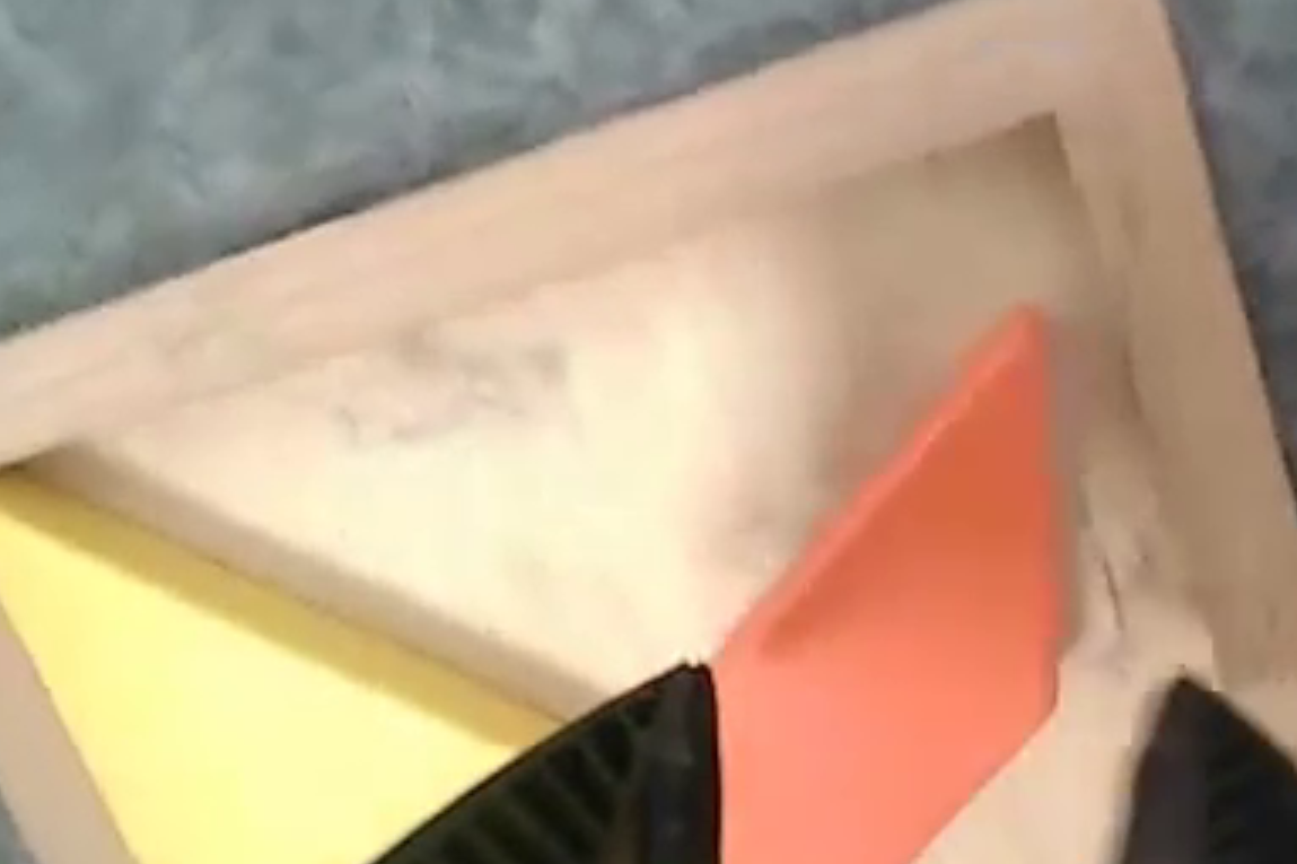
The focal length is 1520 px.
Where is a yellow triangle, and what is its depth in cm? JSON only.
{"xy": [235, 699], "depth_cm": 13.8}
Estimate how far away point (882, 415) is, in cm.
13.5
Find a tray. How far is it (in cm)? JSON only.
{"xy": [536, 201], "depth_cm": 12.5}
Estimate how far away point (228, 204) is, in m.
0.135
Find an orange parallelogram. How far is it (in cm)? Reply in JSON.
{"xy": [895, 662], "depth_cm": 13.2}
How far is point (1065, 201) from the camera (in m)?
0.128
